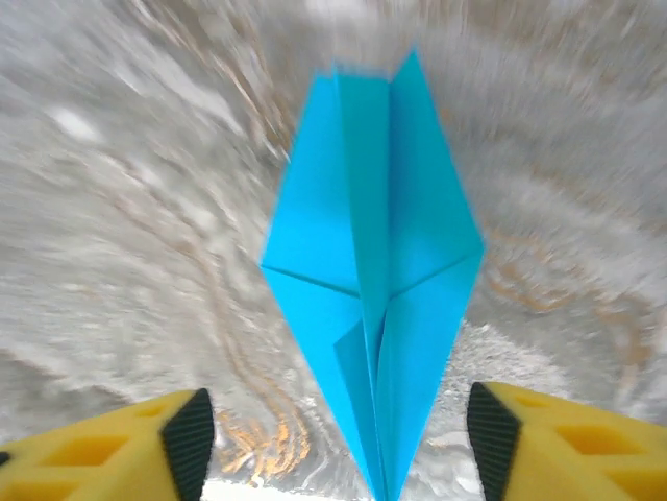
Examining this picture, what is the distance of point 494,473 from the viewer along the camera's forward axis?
0.087 m

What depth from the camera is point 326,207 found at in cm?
19.3

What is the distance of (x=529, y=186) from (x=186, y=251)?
0.548 ft

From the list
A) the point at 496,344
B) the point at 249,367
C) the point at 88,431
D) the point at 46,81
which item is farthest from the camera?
the point at 46,81

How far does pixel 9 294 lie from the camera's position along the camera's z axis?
0.752ft

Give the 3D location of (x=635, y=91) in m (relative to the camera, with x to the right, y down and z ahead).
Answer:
(0.127, -0.067, 0.170)

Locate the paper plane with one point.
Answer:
(374, 283)

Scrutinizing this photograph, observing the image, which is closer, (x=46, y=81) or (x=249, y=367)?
(x=249, y=367)

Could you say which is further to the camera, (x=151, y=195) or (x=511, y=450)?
(x=151, y=195)

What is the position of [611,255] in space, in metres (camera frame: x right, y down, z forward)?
(0.116, 0.002, 0.170)

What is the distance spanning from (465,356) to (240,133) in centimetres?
15.2

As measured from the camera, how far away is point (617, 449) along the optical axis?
68mm

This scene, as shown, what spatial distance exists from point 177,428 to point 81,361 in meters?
0.175

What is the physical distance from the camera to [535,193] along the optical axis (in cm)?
17.7

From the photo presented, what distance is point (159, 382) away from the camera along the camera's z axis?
209 millimetres

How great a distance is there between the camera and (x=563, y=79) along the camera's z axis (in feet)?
0.578

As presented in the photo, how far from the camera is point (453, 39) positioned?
0.610 feet

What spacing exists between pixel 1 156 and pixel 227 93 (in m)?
0.143
